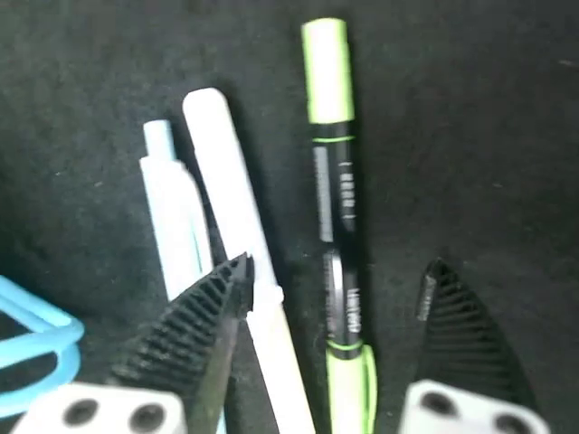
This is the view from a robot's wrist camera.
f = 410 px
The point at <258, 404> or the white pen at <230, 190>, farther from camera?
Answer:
point at <258, 404>
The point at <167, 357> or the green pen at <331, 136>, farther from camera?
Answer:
green pen at <331, 136>
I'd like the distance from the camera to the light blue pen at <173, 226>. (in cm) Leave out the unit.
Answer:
12.9
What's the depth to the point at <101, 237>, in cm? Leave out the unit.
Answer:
13.6
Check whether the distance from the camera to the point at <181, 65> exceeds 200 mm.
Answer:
nope
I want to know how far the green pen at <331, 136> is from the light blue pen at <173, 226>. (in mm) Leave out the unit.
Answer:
57
